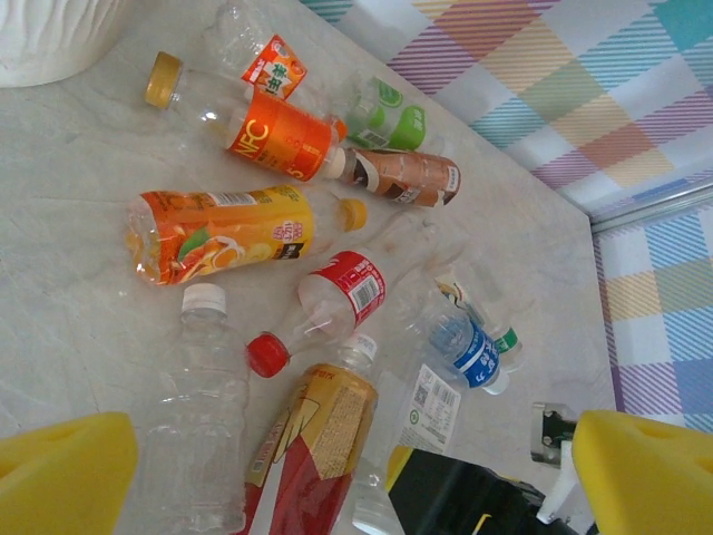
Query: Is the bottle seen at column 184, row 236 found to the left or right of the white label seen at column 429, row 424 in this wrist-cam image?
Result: Left.
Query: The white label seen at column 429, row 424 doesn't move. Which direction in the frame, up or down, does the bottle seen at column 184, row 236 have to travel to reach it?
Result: Down.
